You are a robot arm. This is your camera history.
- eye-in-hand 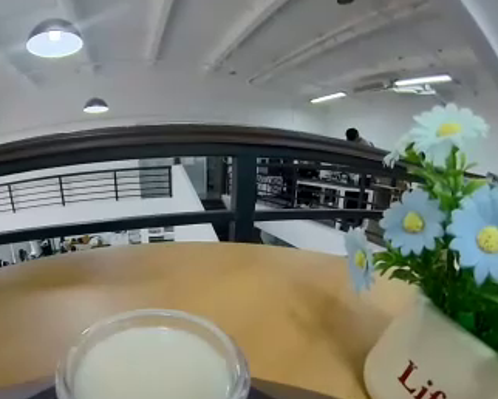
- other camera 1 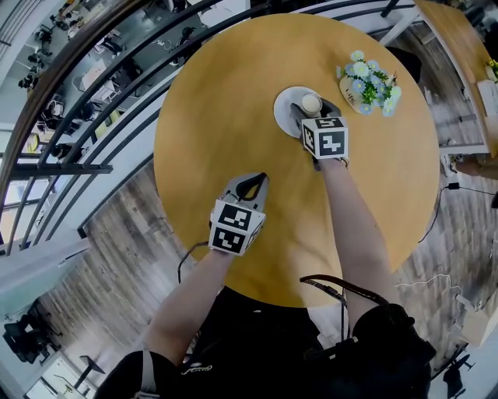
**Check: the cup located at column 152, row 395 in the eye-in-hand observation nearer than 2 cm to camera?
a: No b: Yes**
a

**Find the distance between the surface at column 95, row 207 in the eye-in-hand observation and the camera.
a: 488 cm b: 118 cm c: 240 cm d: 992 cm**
a

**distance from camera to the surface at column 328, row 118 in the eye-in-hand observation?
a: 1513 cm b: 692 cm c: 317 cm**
b

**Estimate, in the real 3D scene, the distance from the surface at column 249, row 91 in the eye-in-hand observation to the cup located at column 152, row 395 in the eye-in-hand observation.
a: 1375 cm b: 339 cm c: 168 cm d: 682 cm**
d

